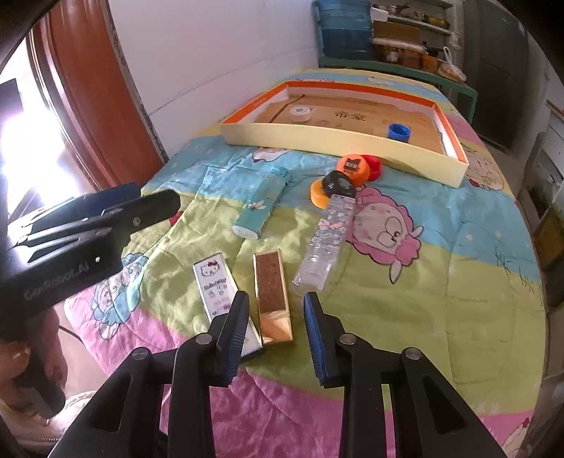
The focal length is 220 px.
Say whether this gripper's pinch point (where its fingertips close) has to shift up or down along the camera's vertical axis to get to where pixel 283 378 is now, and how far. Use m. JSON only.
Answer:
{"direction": "down", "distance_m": 0.043}

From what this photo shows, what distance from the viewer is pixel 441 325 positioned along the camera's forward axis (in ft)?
0.347

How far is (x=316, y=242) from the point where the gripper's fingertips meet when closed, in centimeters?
4.4

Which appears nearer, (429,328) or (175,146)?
(429,328)

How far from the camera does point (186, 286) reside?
0.154 meters

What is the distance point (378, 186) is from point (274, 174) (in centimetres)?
10.0

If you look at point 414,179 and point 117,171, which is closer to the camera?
point 414,179

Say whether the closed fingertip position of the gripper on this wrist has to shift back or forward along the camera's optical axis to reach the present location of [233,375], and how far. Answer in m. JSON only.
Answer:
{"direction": "back", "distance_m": 0.060}

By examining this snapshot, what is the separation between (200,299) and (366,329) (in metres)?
0.114

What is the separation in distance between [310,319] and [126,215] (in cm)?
10.8

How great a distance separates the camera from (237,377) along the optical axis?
0.111 meters

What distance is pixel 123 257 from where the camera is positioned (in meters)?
0.182

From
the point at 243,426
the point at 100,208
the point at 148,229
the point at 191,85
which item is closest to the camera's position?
the point at 243,426

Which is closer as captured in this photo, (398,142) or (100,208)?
(100,208)

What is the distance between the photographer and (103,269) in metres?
0.068

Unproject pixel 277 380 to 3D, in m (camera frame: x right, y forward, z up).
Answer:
(0.000, 0.108, -0.081)

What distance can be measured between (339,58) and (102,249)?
1.162 metres

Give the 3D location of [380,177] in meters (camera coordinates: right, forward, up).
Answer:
(0.102, 0.192, 0.063)

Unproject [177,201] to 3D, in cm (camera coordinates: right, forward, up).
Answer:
(-6.6, 13.1, 2.6)

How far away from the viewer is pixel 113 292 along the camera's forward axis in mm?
158

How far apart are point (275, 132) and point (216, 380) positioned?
9.43 inches

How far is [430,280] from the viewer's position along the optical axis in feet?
0.412

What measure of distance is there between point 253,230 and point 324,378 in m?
0.122

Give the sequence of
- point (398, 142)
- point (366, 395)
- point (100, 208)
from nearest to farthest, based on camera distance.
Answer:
point (366, 395) < point (100, 208) < point (398, 142)

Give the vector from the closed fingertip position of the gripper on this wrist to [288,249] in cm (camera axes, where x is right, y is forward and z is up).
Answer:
(0.7, 3.0, 3.0)

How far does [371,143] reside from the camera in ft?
0.619

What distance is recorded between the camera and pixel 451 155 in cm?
19.0
